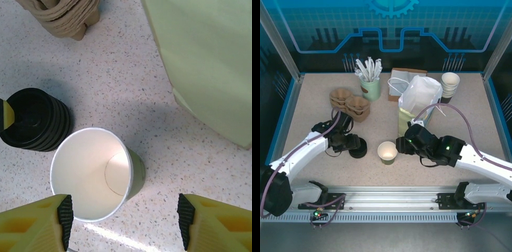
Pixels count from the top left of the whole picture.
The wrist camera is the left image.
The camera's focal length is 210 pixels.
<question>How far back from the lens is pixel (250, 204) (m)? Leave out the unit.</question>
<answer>0.237</answer>
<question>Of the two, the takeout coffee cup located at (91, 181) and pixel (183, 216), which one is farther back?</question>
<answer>takeout coffee cup located at (91, 181)</answer>
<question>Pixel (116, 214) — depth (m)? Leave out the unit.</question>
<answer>0.285</answer>
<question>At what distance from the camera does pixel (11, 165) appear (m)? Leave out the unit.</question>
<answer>0.368</answer>
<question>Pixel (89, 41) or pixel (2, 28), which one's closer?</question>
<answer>pixel (89, 41)</answer>
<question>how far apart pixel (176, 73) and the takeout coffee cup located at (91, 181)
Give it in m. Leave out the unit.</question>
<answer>0.171</answer>
